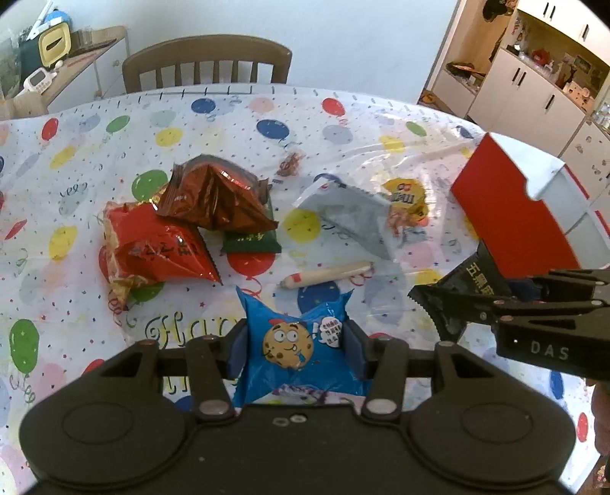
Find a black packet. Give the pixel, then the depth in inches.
(475, 272), 6.5 in
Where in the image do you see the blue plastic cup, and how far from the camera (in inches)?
Can't see any blue plastic cup
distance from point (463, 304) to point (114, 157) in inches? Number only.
15.5
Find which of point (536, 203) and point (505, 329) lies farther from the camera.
point (536, 203)
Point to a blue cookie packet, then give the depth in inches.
(292, 343), 5.2 in
